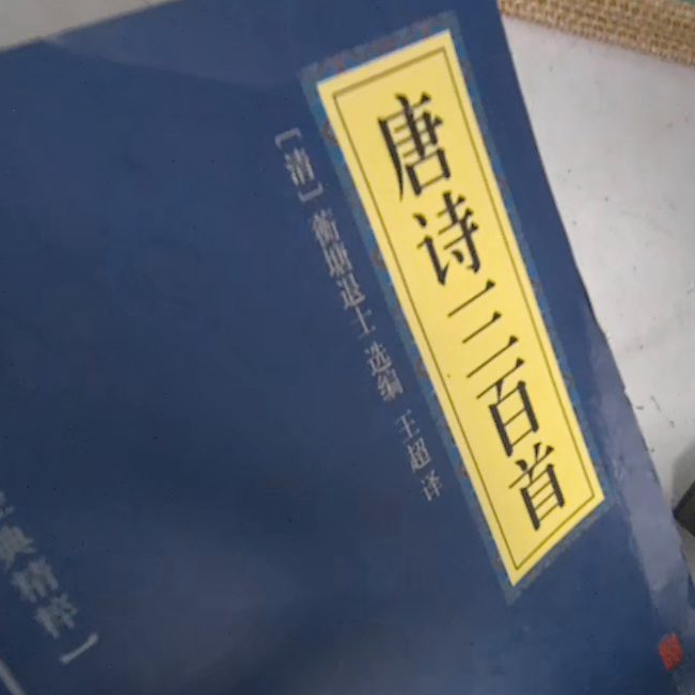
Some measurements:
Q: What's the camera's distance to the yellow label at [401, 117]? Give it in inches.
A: 4.6 in
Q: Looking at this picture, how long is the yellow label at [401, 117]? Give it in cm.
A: 8.9 cm
